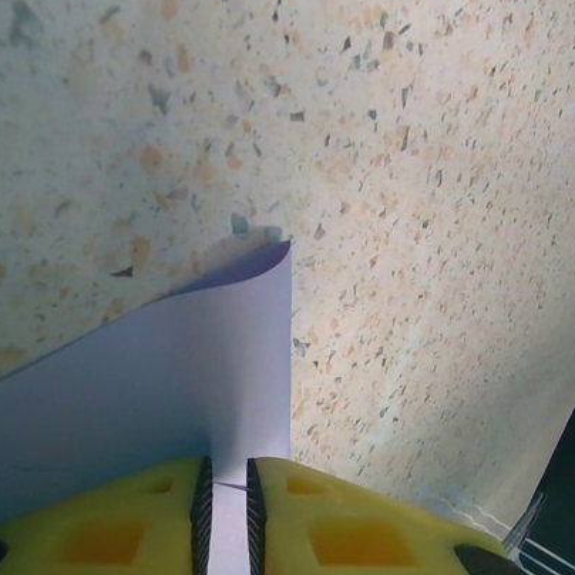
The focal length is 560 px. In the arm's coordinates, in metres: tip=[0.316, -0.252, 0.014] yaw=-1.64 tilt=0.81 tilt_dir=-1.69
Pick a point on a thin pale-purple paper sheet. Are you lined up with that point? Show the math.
Thin pale-purple paper sheet: pixel (184, 379)
Where the gripper would land if lowered straight down: (212, 471)
Gap right in the picture: about -0.005 m
Gap up in the picture: about 0.023 m
Picture right, in the arm's axes = (cos(yaw), sin(yaw)) = (cos(-1.64), sin(-1.64)) = (-0.069, -0.998)
Picture up, in the arm's axes = (-sin(yaw), cos(yaw)) = (0.998, -0.069)
Move = gap right * picture right + gap up * picture up = -0.005 * (-0.069, -0.998) + 0.023 * (0.998, -0.069) = (0.023, 0.003) m
Goal = tip + move = (0.316, -0.252) + (0.023, 0.003) = (0.339, -0.249) m
Distance to move = sqrt(0.023^2 + 0.003^2) = 0.023 m
Lined up (within 0.02 m)? 0.023 >= 0.02, so no
